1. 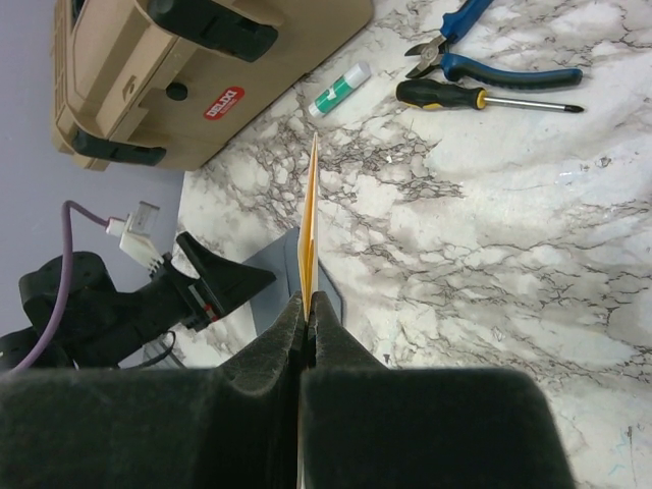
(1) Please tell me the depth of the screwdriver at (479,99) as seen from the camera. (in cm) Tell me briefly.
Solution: About 32.2 cm.
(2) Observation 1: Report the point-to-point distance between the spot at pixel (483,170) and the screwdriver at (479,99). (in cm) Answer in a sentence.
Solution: It comes to 5.7 cm.
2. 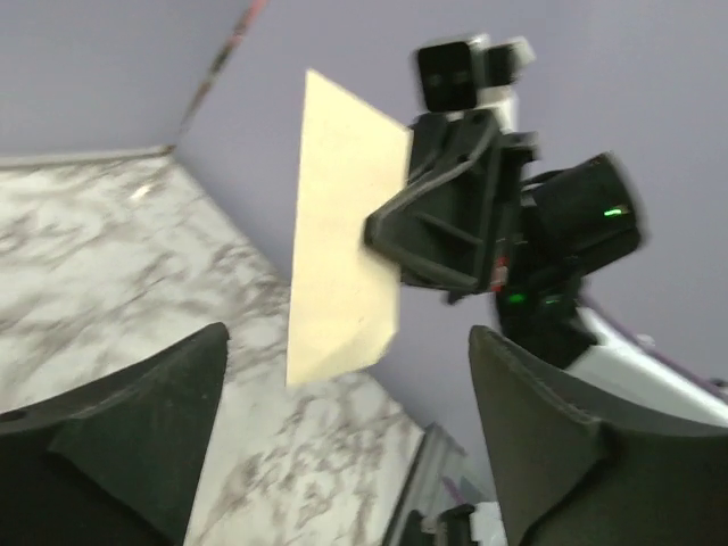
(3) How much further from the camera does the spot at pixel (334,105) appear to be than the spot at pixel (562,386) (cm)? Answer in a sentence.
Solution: Depth difference is 6.9 cm.
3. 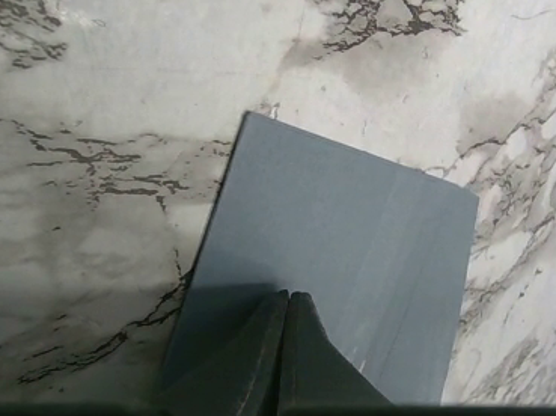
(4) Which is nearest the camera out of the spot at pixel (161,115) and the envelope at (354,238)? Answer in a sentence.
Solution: The spot at pixel (161,115) sits closer.
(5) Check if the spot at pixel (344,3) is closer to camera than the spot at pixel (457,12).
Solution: yes
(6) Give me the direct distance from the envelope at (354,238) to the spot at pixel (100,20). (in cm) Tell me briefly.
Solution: Looks like 9.7 cm.
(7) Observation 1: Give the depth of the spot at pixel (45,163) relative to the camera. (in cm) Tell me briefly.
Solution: Roughly 63.2 cm.
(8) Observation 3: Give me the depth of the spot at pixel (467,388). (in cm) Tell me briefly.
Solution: Roughly 31.6 cm.
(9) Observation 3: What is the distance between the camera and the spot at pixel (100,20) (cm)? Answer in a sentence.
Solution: That's 9.2 cm.
